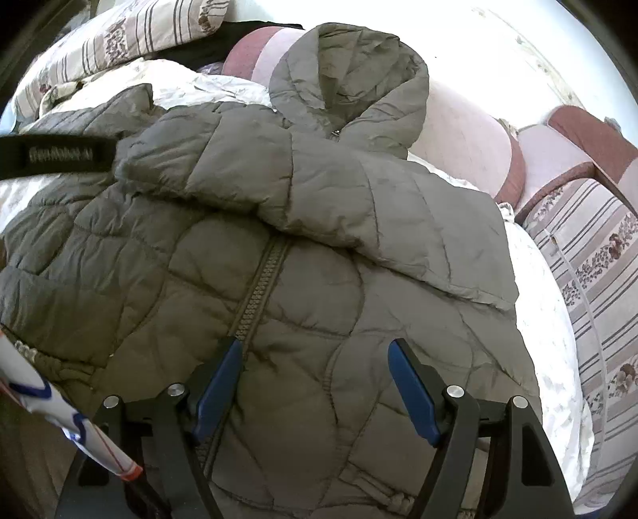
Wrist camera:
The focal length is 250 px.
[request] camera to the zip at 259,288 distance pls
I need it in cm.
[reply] about 14.0 cm
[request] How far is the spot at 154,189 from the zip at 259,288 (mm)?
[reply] about 106 mm
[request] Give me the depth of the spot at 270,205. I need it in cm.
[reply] about 15.6 cm
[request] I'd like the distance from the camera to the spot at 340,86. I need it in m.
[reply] about 0.341 m
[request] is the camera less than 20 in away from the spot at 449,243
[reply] yes
